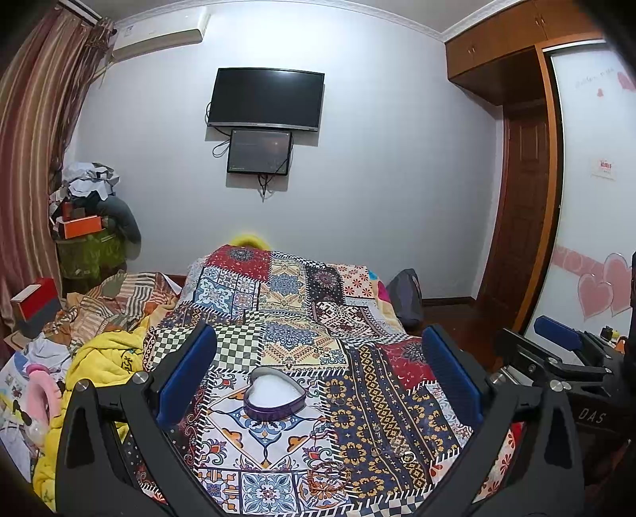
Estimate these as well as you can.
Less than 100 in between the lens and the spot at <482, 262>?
Yes
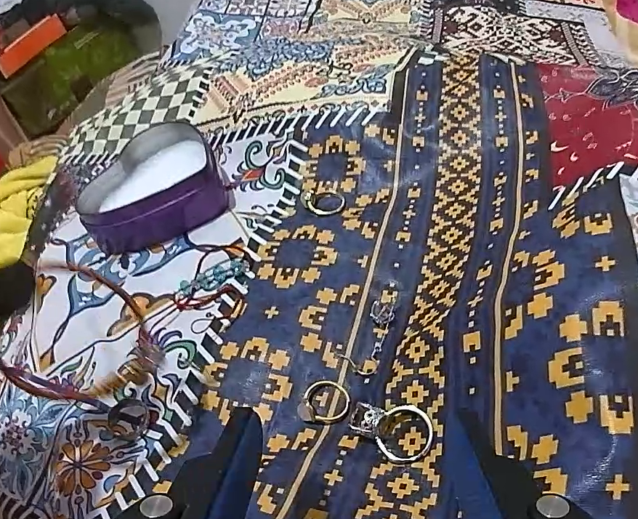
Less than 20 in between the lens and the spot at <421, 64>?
Yes
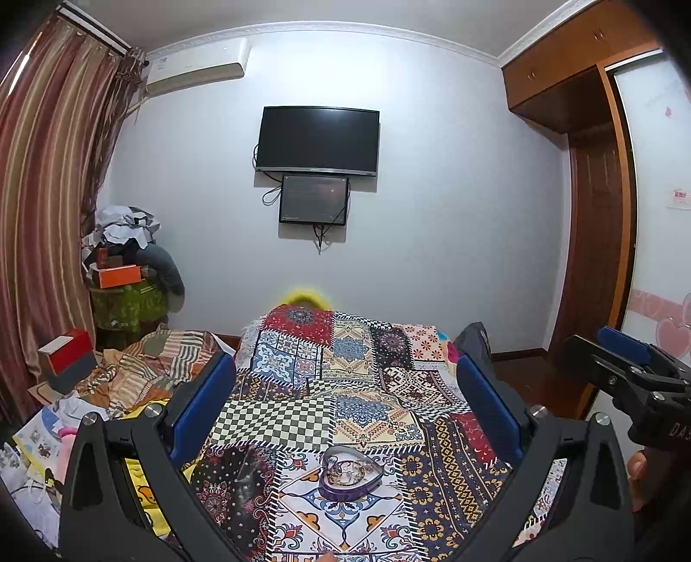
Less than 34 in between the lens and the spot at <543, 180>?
No
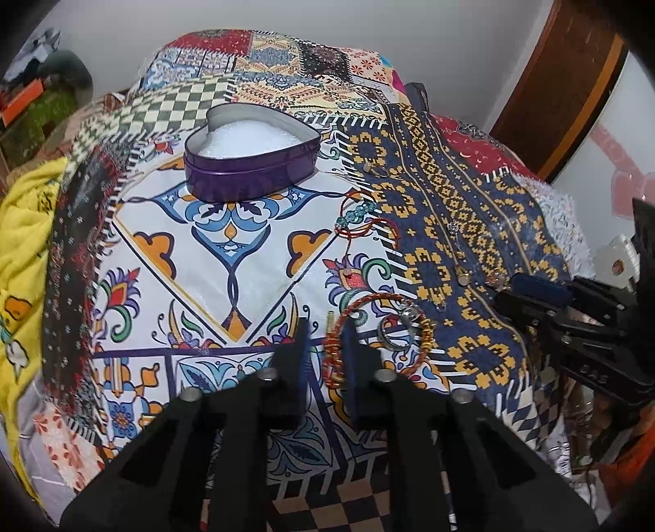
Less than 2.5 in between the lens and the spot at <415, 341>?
No
